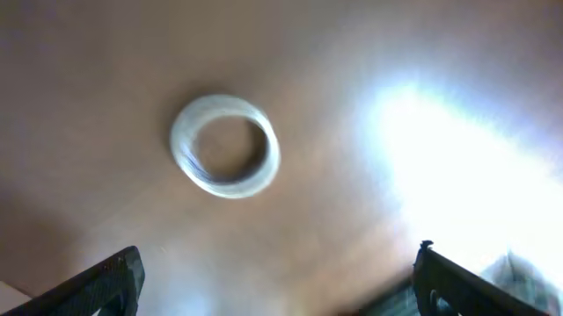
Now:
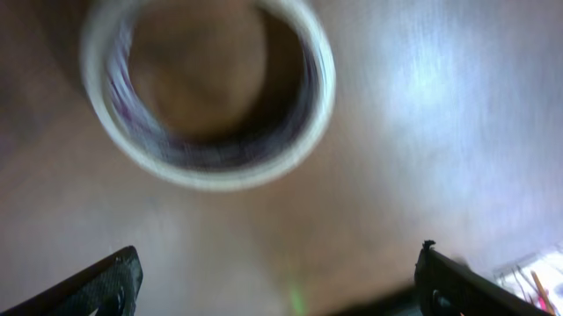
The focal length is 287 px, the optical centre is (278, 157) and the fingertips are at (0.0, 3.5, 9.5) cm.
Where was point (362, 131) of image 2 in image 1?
[302, 167]
